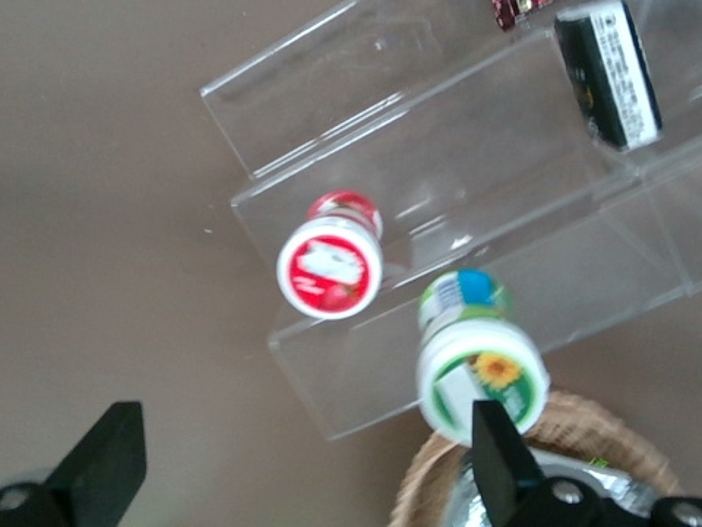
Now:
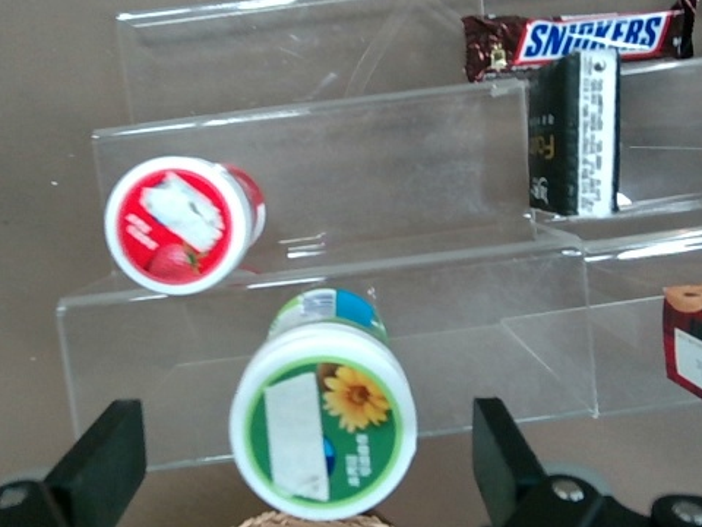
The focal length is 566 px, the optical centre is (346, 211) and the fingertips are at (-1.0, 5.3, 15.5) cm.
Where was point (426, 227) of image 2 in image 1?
[510, 179]
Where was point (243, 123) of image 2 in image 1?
[335, 154]
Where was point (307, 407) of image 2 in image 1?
[466, 384]
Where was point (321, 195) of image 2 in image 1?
[417, 185]
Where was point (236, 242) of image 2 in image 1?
[374, 268]
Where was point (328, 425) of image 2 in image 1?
[483, 390]
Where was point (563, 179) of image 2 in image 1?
[608, 122]
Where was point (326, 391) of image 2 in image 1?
[474, 373]
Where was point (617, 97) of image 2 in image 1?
[634, 36]
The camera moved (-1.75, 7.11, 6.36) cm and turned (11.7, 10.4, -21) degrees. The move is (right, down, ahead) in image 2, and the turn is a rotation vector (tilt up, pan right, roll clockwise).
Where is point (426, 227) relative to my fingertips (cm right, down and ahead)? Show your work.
In image 1: (510, 179)
Lens distortion: small
Corrected for the turn = (510, 179) rotated by (-11.7, -10.4, 21) degrees = (387, 334)
Disparity in y = 334 - 227 = 107 px
Pixels from centre = 334 - 211 = 123 px
Depth = (focal length × move down - pixels from centre × move ahead) / disparity = (566 × 7.11 - 123 × 6.36) / 107 = (4024.26 - 782.28) / 107 = 3241.98 / 107 = 30.3 cm
Right of the camera = (x - centre x) × depth / focal length = (426 - 346) × 30.3 / 566 = 4.3 cm
Down from the camera = (y - centre y) × depth / focal length = (227 - 211) × 30.3 / 566 = 0.9 cm
From the fingertips = (right, down, depth) - fingertips = (4.3, 0.9, 30.3) - (-1.0, 5.3, 15.5) = (5.3, -4.4, 14.8) cm
Is that point where the fingertips would close? no
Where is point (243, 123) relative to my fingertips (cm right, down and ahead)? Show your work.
In image 1: (335, 154)
Lens distortion: small
Corrected for the turn = (335, 154) rotated by (-11.7, -10.4, 21) degrees = (233, 249)
Disparity in y = 249 - 123 = 126 px
Pixels from centre = 249 - 211 = 38 px
Depth = (focal length × move down - pixels from centre × move ahead) / disparity = (566 × 7.11 - 38 × 6.36) / 126 = (4024.26 - 241.68) / 126 = 3782.58 / 126 = 30.0 cm
Right of the camera = (x - centre x) × depth / focal length = (243 - 346) × 30.0 / 566 = -5.5 cm
Down from the camera = (y - centre y) × depth / focal length = (123 - 211) × 30.0 / 566 = -4.7 cm
From the fingertips = (right, down, depth) - fingertips = (-5.5, -4.7, 30.0) - (-1.0, 5.3, 15.5) = (-4.5, -10.0, 14.5) cm
Is that point where the fingertips would close? no
